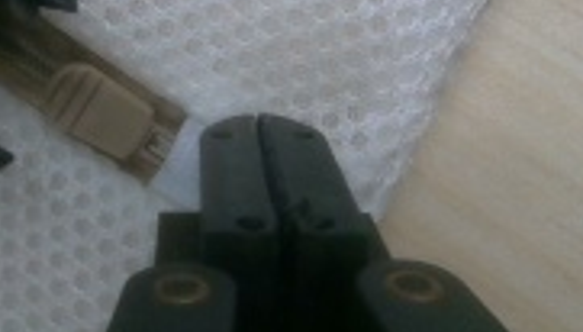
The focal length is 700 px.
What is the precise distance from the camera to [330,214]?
0.066m

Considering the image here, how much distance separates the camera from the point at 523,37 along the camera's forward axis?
0.112m

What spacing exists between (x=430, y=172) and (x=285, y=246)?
53 millimetres

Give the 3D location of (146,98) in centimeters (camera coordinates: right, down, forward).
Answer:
(-2.3, -1.1, 10.7)

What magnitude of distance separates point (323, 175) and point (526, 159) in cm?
5.1

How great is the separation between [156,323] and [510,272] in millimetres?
76

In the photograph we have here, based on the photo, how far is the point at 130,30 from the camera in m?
0.108

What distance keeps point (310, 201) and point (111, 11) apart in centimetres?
5.8

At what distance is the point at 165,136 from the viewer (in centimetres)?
10.7

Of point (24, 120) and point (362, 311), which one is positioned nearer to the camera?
point (362, 311)

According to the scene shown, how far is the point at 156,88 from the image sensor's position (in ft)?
0.352

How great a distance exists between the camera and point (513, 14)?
11.2 centimetres

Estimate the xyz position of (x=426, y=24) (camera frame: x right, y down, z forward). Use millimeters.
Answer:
(20, -21, 107)

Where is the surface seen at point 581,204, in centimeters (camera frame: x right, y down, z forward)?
(4.3, 0.6, 11.3)

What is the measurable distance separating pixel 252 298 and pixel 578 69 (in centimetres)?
7.1

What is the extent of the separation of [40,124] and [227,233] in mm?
59

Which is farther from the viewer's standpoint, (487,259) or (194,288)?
(487,259)

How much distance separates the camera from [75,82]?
0.348ft

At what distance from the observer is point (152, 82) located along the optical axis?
0.107 m

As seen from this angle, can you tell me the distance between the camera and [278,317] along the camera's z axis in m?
0.068
